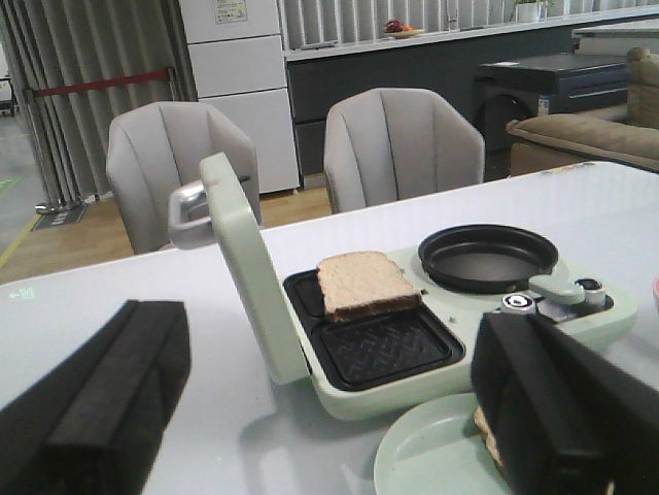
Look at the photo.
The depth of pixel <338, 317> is 21.1 inches.
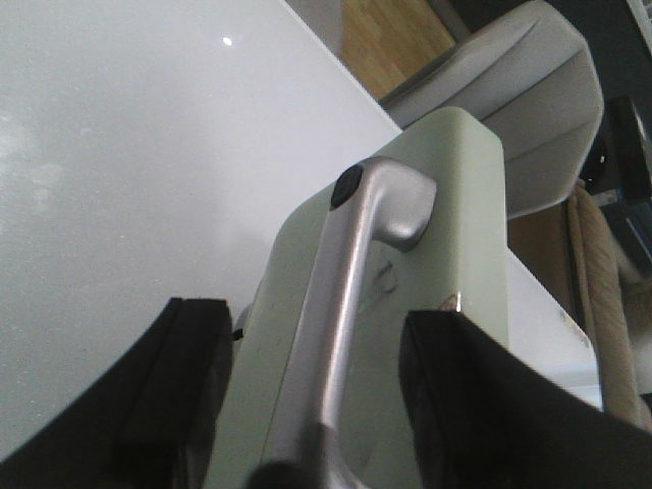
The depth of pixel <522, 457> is 2.6 inches.
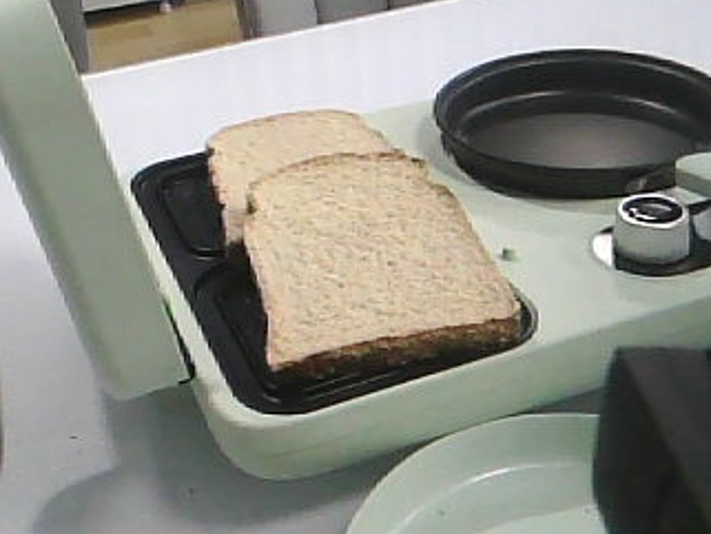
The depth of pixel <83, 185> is 13.6 inches.
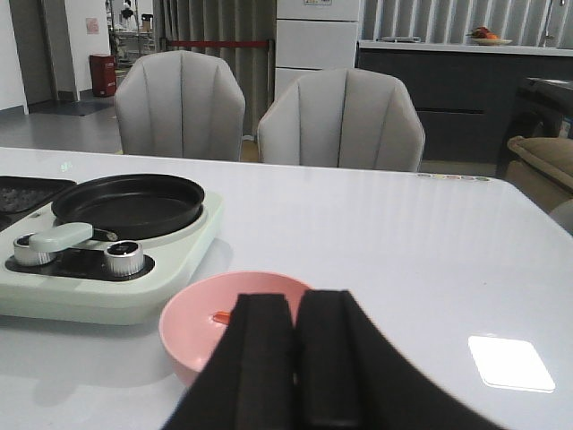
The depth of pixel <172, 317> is 13.4 inches.
